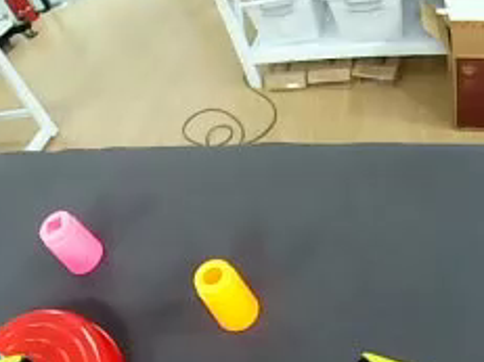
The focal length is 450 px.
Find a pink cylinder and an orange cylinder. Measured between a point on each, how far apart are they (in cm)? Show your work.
Pink cylinder: at (70, 241), depth ≈ 39.0 cm
Orange cylinder: at (218, 283), depth ≈ 29.0 cm
Difference across the image ≈ 13.4 cm
Depth difference = 39.0 - 29.0 = 10.0 cm
Total distance = sqrt(difference across the image^2 + depth difference^2) = sqrt(13.4^2 + 10.0^2) = 16.7 cm
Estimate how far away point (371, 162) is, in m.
0.37
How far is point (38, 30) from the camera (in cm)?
360.7
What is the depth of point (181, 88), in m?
2.02
